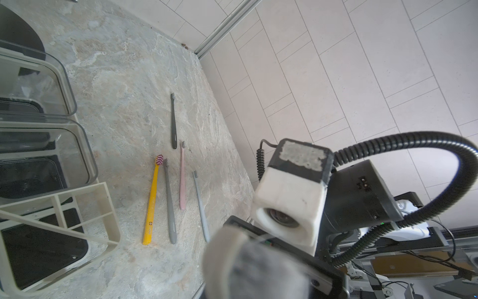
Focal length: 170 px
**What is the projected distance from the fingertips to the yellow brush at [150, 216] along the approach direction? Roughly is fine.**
7 inches

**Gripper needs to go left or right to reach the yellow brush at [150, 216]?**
left

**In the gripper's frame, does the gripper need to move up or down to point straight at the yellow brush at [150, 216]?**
down

